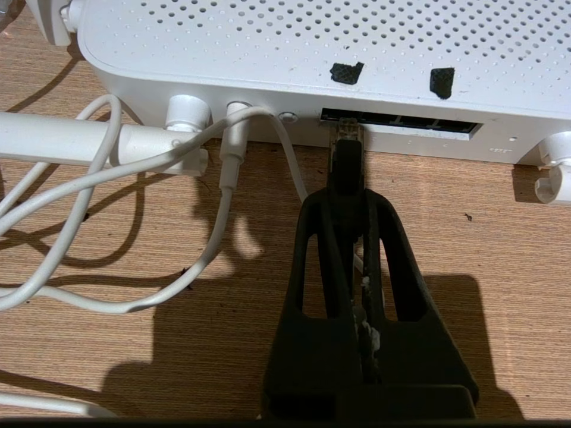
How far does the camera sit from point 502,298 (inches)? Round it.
Approx. 5 inches

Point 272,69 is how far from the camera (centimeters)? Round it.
Approx. 12 centimeters

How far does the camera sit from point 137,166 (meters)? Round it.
Approx. 0.11 meters

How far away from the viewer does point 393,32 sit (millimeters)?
Approx. 124 millimeters

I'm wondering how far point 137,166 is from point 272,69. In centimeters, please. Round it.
Approx. 5 centimeters

